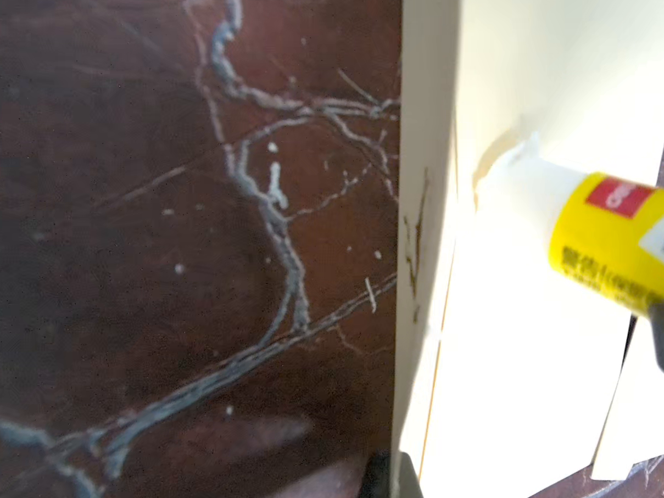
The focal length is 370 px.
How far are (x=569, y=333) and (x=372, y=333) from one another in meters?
0.08

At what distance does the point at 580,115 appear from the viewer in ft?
0.34

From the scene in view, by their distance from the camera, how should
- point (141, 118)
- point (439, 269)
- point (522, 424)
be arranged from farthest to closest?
point (522, 424) → point (439, 269) → point (141, 118)

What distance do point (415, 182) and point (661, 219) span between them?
5.2 cm

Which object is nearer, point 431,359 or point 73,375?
point 73,375

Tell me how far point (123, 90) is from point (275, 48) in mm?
28

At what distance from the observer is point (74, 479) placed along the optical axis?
8.2 centimetres

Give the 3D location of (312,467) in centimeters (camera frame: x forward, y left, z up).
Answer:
(10.0, 0.4, -5.5)

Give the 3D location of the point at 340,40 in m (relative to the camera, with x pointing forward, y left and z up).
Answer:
(0.079, -0.002, 0.041)

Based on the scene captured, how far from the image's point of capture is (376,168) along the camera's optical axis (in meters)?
0.09

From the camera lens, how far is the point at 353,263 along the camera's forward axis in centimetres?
9.1

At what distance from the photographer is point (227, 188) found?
7.9cm

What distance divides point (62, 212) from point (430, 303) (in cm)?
8.2

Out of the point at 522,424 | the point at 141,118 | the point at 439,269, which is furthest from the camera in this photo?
the point at 522,424

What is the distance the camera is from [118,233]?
75 mm

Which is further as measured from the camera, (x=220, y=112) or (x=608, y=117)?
(x=608, y=117)

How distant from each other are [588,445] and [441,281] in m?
0.12

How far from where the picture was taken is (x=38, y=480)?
8.0cm

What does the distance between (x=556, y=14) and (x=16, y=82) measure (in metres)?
0.12

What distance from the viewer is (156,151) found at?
0.07 metres

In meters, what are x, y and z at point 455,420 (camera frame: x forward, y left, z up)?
(0.114, -0.041, -0.052)

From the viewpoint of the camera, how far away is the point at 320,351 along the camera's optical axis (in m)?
0.09

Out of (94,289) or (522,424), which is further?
(522,424)
